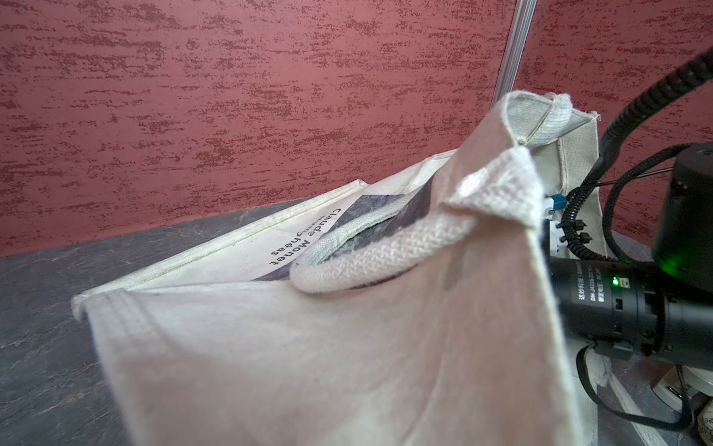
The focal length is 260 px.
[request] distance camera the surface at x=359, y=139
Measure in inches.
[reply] 25.1 in
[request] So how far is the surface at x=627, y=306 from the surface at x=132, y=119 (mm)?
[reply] 644 mm
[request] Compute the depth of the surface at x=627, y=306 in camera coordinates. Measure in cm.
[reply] 16.5 cm
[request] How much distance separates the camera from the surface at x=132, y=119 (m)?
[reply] 0.441 m
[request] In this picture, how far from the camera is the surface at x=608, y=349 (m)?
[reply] 0.174 m
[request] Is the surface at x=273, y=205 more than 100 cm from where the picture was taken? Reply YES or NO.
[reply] NO
